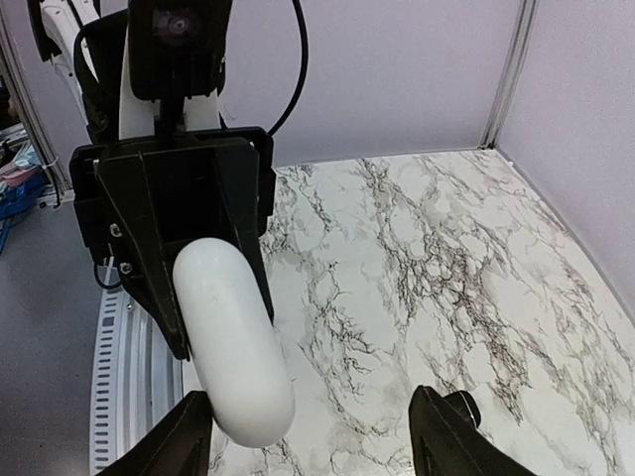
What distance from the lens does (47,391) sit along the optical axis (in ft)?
1.088

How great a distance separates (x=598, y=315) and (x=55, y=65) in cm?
88.4

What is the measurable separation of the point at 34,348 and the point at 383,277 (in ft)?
1.739

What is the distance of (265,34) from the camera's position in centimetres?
51.6

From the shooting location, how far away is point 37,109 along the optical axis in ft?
1.594

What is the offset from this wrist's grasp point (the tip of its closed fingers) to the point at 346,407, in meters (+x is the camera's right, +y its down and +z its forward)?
(0.041, 0.141, 0.257)

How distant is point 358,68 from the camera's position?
0.600 metres

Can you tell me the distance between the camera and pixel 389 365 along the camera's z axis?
385 millimetres

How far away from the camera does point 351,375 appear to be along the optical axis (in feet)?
1.236

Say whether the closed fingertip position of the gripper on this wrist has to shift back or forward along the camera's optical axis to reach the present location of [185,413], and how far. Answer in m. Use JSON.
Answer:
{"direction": "back", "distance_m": 0.017}

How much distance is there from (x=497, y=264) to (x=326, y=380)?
328 millimetres

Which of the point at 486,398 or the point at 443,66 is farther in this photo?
the point at 443,66

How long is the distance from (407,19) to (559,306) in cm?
57.1

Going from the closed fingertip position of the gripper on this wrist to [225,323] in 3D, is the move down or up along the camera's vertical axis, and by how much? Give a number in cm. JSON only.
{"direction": "up", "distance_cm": 2.8}

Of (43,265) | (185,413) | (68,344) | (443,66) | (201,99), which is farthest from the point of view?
(443,66)

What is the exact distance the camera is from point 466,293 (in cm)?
45.4

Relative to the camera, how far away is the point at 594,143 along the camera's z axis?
1.544 ft

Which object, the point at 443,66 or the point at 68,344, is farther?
the point at 443,66

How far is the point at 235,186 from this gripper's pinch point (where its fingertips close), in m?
0.087

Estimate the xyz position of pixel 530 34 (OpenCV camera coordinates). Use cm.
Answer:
(48.6, -44.2, 55.2)

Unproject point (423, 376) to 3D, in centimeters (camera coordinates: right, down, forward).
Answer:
(13.8, 17.0, 37.4)

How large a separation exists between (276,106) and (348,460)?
1.924 ft

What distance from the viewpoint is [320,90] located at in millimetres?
618

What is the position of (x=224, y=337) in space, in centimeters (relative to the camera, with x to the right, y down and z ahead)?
(-2.2, 2.7, 8.6)

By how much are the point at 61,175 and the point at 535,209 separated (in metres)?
0.985

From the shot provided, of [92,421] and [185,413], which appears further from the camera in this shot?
[92,421]

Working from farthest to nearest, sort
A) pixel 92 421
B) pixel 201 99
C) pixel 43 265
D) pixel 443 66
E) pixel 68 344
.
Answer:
pixel 443 66
pixel 43 265
pixel 68 344
pixel 92 421
pixel 201 99
